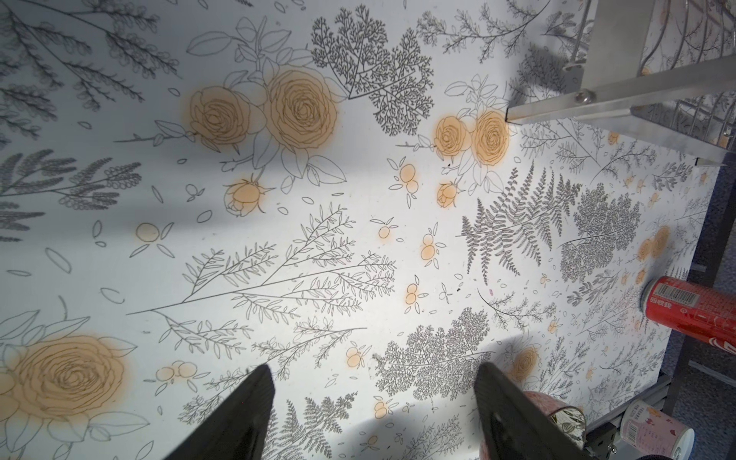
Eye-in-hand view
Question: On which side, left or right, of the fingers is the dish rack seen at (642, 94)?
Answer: right

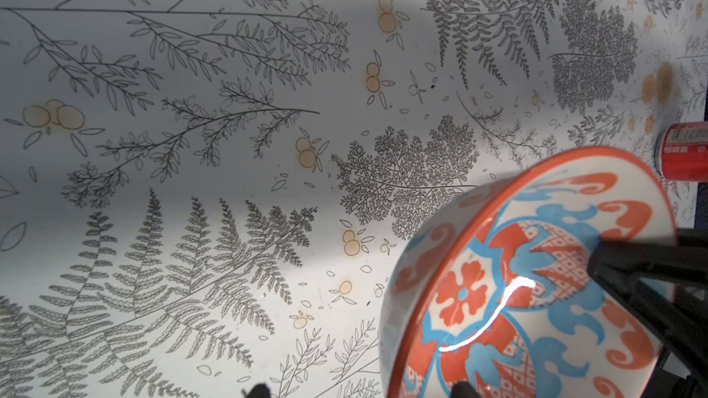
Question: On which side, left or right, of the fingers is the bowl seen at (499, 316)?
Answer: right

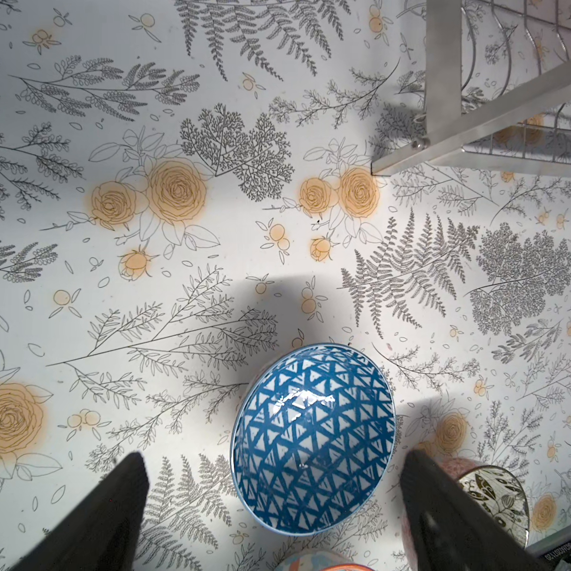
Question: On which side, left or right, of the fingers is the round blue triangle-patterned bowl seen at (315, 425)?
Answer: right

